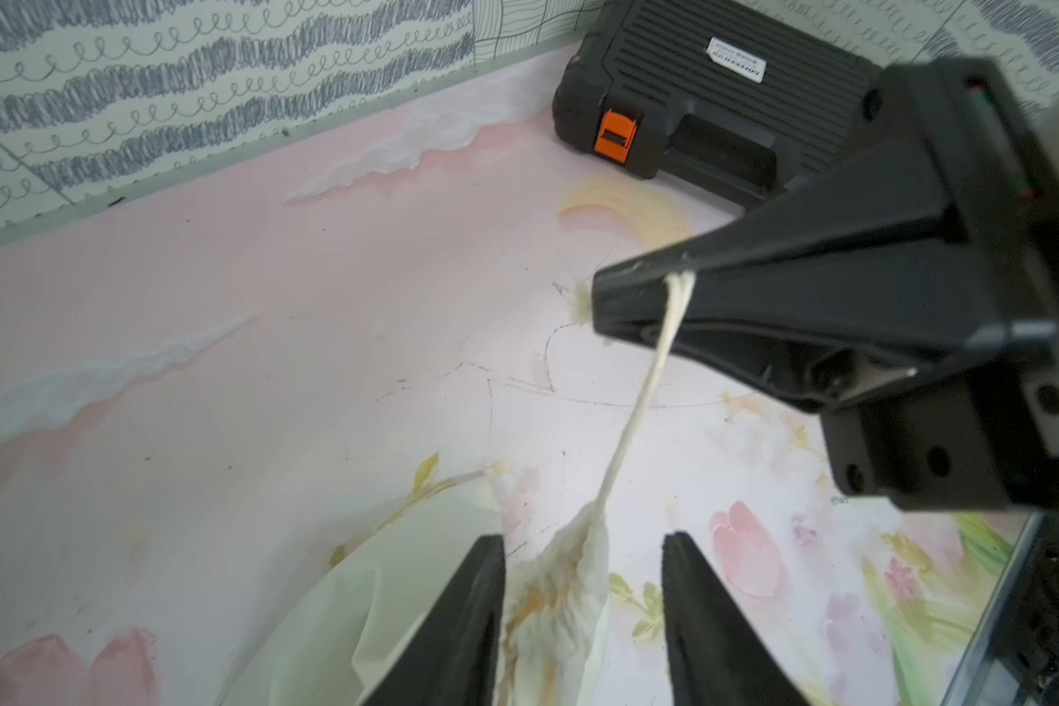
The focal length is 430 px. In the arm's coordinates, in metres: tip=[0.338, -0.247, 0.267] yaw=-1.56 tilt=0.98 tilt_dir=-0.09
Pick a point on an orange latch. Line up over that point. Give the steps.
Orange latch: pixel (618, 126)
Going straight down, the gripper lands at: (569, 559)
Gap right in the image: about 0.065 m
Gap up in the image: about 0.373 m
Image right, in the arm's axes = (cos(yaw), sin(yaw)) = (cos(-1.56), sin(-1.56)) = (0.011, -1.000)
Image up, in the arm's axes = (-sin(yaw), cos(yaw)) = (1.000, 0.011)
Move = gap right * image right + gap up * image up = 0.065 * (0.011, -1.000) + 0.373 * (1.000, 0.011) = (0.374, -0.061) m
Target = tip + move = (0.338, -0.247) + (0.374, -0.061) = (0.712, -0.308) m
Distance to move = sqrt(0.374^2 + (-0.061)^2) = 0.379 m
Lined up before the move (within 0.02 m)? 0.379 >= 0.02, so no
